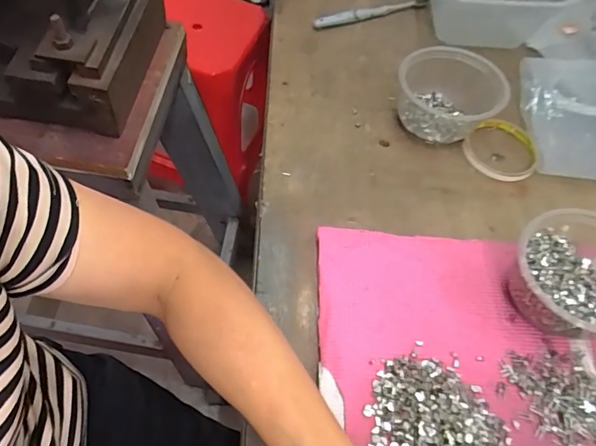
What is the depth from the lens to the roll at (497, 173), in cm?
52.5
